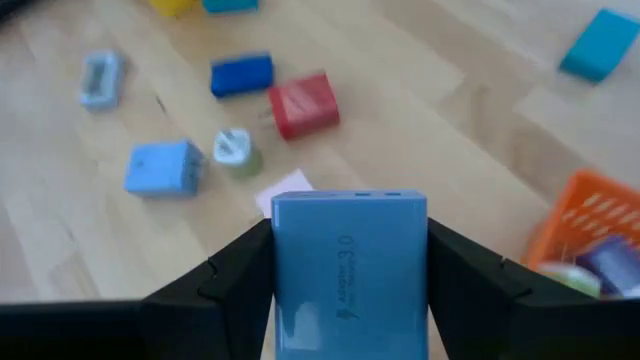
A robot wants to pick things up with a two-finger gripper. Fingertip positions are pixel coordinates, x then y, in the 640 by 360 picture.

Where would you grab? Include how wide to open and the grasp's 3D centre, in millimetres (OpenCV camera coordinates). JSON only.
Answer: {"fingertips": [[240, 124], [247, 198]], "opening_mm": 75, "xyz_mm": [-67, -18, 292]}

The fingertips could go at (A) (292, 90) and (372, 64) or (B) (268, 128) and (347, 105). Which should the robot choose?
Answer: B

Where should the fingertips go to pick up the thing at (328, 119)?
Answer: [[265, 125], [349, 103]]

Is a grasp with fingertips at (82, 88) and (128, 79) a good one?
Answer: Yes

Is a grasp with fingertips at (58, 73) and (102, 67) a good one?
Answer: No

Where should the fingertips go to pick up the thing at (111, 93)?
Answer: [[79, 88], [132, 74]]

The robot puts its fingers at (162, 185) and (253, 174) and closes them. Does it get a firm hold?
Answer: No

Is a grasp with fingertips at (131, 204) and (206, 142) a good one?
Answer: Yes

